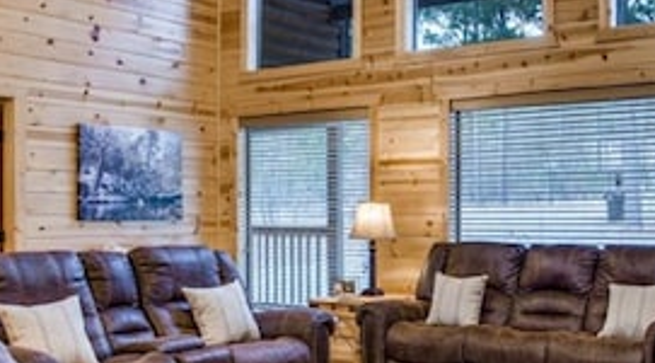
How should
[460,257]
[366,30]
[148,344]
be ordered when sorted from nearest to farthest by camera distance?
[148,344], [460,257], [366,30]

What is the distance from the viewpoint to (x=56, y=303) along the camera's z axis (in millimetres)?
4720

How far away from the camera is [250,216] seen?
7762 mm

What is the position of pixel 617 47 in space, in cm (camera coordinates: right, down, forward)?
(194, -90, 569)

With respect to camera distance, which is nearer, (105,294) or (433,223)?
(105,294)

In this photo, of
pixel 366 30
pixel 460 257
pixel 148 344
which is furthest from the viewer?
pixel 366 30

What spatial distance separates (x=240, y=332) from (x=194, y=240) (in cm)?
264

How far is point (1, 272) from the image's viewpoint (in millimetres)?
4682

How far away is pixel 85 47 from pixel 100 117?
0.53 metres

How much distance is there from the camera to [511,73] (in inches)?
243

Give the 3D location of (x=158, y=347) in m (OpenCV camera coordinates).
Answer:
(-0.87, 0.88, 4.79)

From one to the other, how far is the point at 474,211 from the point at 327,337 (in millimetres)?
1717

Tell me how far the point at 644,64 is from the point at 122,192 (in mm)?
4084

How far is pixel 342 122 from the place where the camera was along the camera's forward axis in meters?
7.18

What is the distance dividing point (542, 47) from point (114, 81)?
10.9 feet

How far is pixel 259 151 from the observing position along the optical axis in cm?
773

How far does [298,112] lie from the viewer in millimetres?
7377

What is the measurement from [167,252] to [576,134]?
279cm

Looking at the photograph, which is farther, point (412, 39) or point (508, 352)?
point (412, 39)

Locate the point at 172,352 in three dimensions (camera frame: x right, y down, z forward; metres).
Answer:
(-0.79, 0.89, 4.72)

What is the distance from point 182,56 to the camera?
25.2 feet

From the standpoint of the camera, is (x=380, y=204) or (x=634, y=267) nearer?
(x=634, y=267)

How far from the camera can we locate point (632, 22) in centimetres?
568
